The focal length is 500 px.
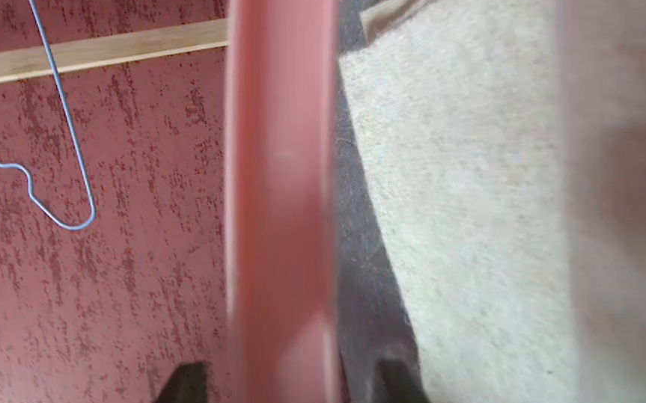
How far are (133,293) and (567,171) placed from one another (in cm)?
56.5

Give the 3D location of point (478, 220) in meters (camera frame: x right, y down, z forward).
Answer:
(0.061, 0.005, 0.211)

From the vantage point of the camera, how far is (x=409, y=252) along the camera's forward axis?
0.929ft

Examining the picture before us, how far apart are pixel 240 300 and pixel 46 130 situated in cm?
60.7

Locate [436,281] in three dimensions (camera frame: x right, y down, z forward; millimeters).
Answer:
(55, 35, 269)

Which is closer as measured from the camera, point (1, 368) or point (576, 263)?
point (576, 263)

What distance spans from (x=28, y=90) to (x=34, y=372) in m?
0.306

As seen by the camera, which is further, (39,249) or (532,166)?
(39,249)

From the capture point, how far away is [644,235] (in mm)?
140

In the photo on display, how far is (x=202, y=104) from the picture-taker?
628mm

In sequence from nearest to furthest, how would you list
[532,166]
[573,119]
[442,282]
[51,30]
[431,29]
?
[573,119] < [532,166] < [431,29] < [442,282] < [51,30]

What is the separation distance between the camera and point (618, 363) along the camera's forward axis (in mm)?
162

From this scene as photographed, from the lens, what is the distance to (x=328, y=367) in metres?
0.077

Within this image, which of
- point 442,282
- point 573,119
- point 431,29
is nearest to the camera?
point 573,119

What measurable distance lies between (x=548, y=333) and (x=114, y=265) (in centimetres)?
53.8

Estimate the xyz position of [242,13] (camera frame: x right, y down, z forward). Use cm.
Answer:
(-1.1, -2.5, 6.7)

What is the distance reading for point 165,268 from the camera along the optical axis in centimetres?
63.0

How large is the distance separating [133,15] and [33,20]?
0.119 meters

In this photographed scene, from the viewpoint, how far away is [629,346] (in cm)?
15.7

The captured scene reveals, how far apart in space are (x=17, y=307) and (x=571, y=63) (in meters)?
0.632

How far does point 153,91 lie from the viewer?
0.611 meters

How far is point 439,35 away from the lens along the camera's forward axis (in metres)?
0.196

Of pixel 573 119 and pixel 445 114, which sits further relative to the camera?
pixel 445 114
